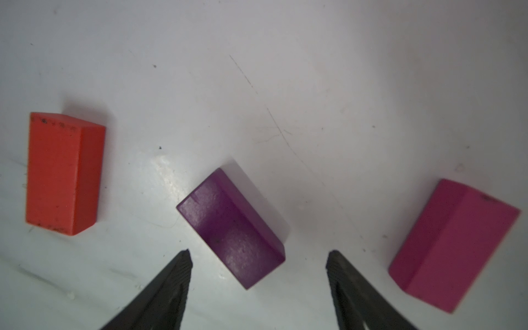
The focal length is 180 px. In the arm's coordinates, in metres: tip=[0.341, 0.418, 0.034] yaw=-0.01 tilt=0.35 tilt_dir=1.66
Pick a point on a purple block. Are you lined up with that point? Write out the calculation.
Purple block: at (228, 226)
Where the gripper would land: (259, 259)
Error right in the image ≈ -0.016 m
Error up in the image ≈ 0.017 m
Image right, in the arm's axes = (cos(yaw), sin(yaw)) = (cos(-0.01), sin(-0.01)) = (1.000, -0.010)
Image up, in the arm's axes = (-sin(yaw), cos(yaw)) = (0.010, 1.000)
Move = error right × image right + error up × image up = -0.016 × (1.000, -0.010) + 0.017 × (0.010, 1.000) = (-0.016, 0.017) m
Target = tip + move = (0.341, 0.418) + (-0.016, 0.017) = (0.325, 0.435) m
Length of the move = √((-0.016)² + 0.017²) = 0.023 m
Lined up (within 0.02 m)? 0.023 ≥ 0.02, so no
